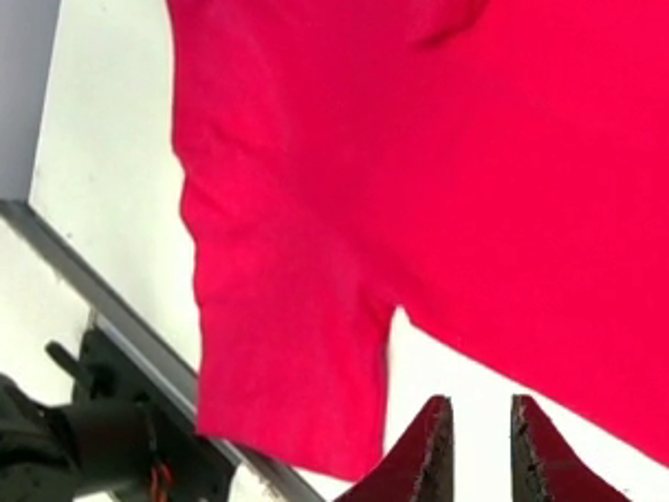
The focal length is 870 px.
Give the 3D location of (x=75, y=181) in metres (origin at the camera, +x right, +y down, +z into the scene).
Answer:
(-0.197, -0.053, 0.721)

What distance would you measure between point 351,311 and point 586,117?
0.568 feet

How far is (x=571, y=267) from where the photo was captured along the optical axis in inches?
14.57

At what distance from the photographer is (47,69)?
0.79 meters

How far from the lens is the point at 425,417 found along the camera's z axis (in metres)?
0.13

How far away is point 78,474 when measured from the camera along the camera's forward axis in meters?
0.57

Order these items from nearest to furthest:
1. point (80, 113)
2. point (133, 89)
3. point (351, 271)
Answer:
point (351, 271) → point (133, 89) → point (80, 113)

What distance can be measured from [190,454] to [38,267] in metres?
0.25

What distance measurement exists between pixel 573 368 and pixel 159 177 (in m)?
0.36

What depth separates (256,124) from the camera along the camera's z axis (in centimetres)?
54.2

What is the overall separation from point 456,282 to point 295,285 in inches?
4.88

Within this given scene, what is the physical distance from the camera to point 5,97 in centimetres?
78.6

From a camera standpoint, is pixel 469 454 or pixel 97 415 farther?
pixel 97 415

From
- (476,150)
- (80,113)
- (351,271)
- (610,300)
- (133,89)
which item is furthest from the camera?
(80,113)

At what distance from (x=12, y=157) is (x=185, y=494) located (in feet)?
1.23

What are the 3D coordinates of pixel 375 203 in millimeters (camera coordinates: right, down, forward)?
(22, -25, 463)

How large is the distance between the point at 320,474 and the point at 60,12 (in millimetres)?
437

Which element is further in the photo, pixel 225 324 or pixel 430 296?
pixel 225 324

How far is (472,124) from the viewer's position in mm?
411

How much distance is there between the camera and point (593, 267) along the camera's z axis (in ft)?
1.19

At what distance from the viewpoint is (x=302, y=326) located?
0.51 metres

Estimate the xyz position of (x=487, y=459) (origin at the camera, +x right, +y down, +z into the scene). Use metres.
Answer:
(0.074, 0.101, 0.413)

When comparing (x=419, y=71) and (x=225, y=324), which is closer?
(x=419, y=71)
